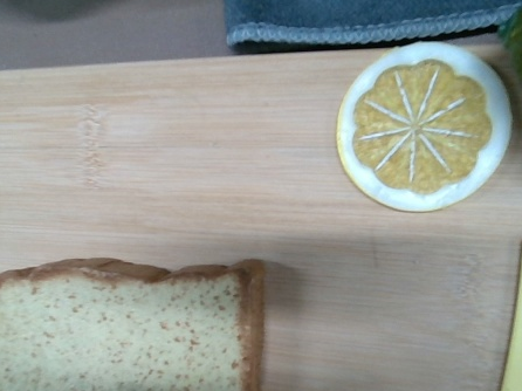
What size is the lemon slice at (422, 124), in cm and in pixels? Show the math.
Physical span ≈ 5.7 cm
Edge pixels: (376, 62), (472, 191)
Span in the image = √((472 - 376)² + (191 - 62)²) = 161 px
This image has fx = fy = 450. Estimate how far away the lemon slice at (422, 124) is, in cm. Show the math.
Distance = focal length · physical span / span in the image = 450 · 5.7 / 161 = 15.9 cm
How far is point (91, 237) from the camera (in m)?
0.21
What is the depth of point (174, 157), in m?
0.19
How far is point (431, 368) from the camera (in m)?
0.18
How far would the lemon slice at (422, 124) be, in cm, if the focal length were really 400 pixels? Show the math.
Distance = focal length · physical span / span in the image = 400 · 5.7 / 161 = 14.2 cm
